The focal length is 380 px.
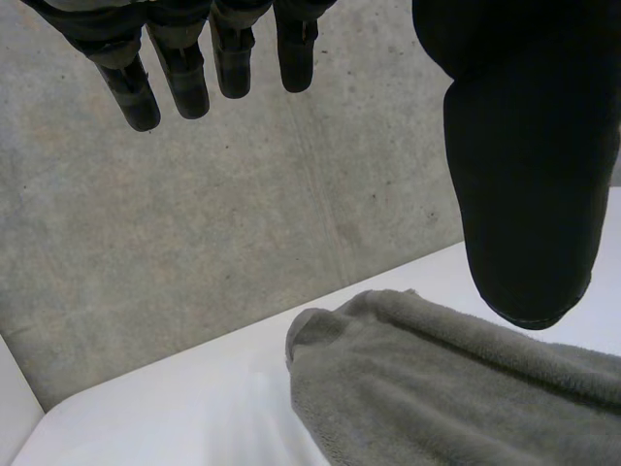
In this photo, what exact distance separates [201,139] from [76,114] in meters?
0.188

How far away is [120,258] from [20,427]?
28.0 centimetres

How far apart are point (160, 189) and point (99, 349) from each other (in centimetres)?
29.6

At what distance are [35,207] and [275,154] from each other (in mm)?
388

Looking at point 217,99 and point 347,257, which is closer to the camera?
point 217,99

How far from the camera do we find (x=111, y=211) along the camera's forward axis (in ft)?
2.026

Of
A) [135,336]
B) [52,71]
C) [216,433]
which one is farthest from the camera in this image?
[135,336]

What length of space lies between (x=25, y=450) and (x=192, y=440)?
0.926 ft

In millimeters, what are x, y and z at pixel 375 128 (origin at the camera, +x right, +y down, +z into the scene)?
(121, -202, 713)

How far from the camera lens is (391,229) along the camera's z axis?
758 millimetres

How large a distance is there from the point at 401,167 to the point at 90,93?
54.5cm

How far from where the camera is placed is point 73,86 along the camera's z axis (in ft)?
1.884

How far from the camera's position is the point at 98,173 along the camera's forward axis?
1.979 feet

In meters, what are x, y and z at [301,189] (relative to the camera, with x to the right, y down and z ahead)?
(-0.018, -0.085, 0.695)

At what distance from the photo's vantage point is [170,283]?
66.2cm

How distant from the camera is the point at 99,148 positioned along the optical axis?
59.8cm

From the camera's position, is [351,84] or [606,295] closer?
[606,295]

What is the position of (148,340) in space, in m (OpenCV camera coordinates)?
(-0.287, 0.184, 0.669)

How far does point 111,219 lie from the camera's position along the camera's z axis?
0.620 metres

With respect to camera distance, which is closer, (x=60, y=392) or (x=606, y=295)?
(x=606, y=295)

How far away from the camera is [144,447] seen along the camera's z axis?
45.9 cm

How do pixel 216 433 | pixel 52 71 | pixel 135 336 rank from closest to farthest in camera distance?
pixel 216 433
pixel 52 71
pixel 135 336

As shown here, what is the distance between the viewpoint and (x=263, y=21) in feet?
2.060
